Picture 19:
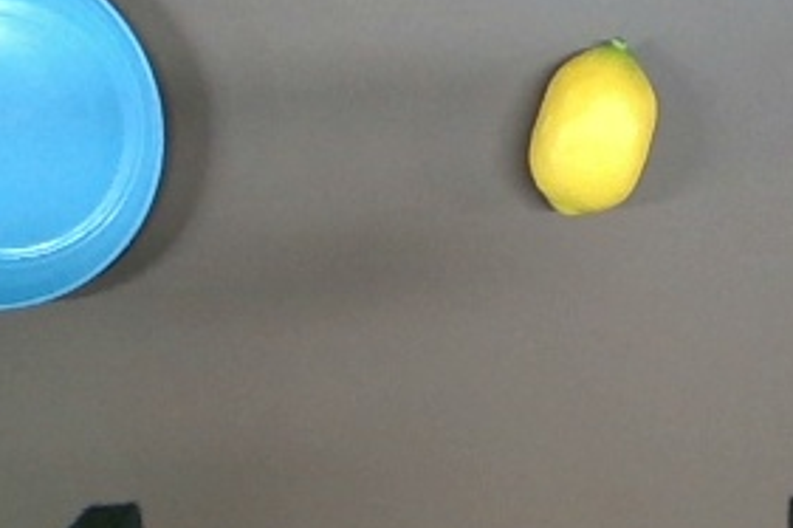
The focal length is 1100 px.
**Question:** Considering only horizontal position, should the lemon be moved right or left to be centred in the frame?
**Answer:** left

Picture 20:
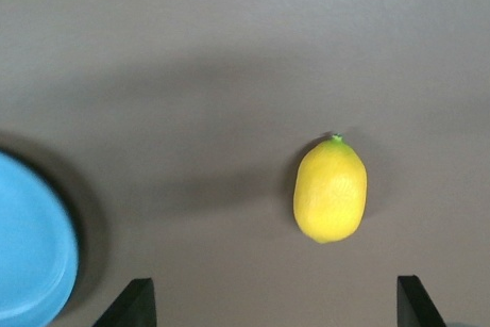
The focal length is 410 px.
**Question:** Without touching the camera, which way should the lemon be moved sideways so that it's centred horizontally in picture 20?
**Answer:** left

